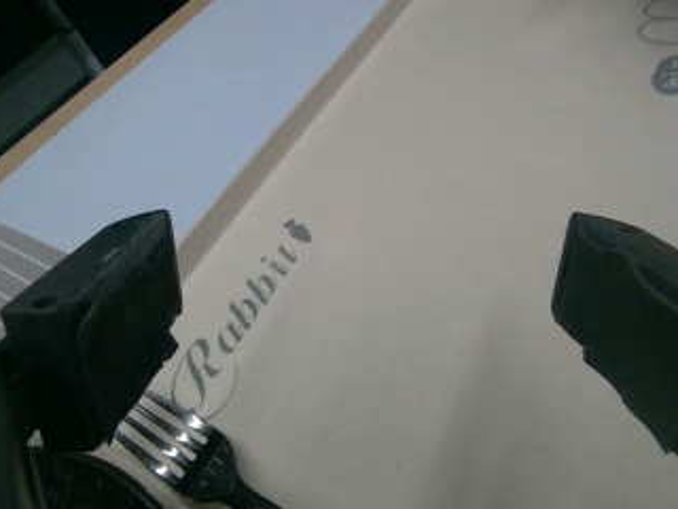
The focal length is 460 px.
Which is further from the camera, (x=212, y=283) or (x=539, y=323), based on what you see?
(x=212, y=283)

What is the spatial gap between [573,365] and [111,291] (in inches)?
5.41

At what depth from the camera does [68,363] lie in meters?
0.067

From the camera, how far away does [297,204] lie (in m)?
0.235

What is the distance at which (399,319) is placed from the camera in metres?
0.177

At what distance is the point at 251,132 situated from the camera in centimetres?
29.7

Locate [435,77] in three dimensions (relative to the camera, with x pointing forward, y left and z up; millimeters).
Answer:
(272, -57, 105)

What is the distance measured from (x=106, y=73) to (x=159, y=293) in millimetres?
491

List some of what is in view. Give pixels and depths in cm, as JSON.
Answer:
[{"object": "fork", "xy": [168, 446], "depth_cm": 16.9}, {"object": "bare tray", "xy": [479, 191], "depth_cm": 20.5}]

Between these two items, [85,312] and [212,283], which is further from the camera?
[212,283]

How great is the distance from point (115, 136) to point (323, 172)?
0.201 meters

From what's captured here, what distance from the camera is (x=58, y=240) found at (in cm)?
28.3

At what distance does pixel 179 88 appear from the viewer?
37.4 cm

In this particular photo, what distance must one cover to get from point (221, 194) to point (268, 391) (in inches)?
4.45

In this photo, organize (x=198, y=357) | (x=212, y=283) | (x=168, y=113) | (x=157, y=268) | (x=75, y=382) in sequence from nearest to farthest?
1. (x=75, y=382)
2. (x=157, y=268)
3. (x=198, y=357)
4. (x=212, y=283)
5. (x=168, y=113)

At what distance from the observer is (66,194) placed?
31.7cm

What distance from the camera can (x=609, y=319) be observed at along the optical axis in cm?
8.3

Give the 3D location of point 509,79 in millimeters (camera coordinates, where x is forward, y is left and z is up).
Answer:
(251, -93, 96)
